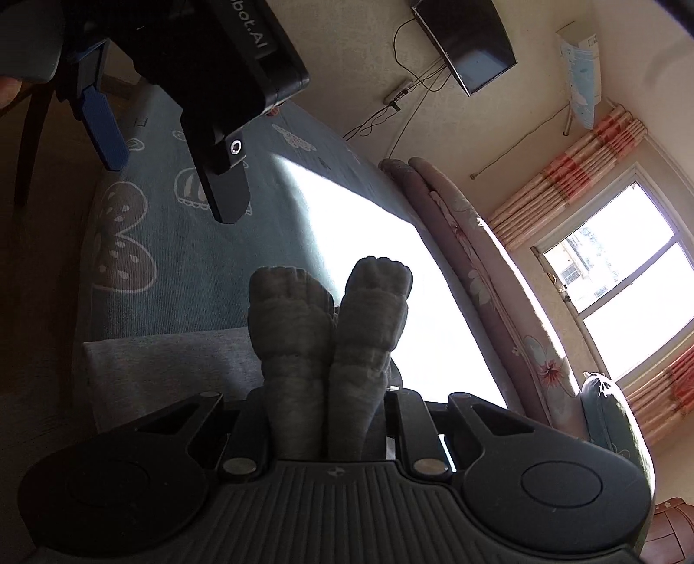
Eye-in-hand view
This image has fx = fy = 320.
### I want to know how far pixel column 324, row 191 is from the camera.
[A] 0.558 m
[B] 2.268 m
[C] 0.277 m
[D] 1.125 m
A

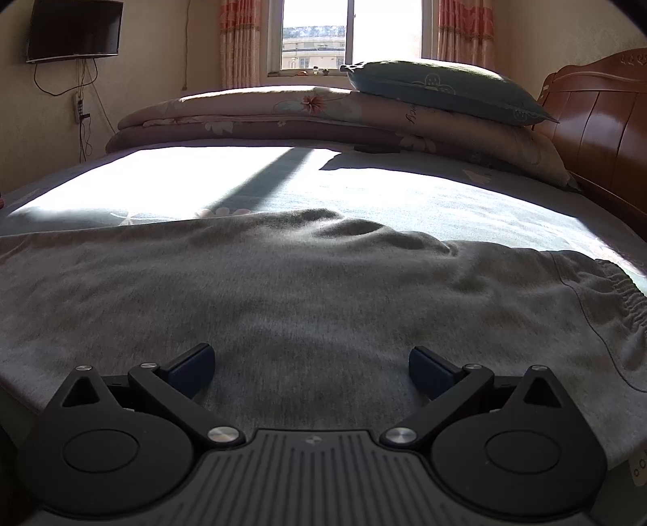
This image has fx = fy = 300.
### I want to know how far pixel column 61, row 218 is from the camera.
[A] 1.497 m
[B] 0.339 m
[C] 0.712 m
B

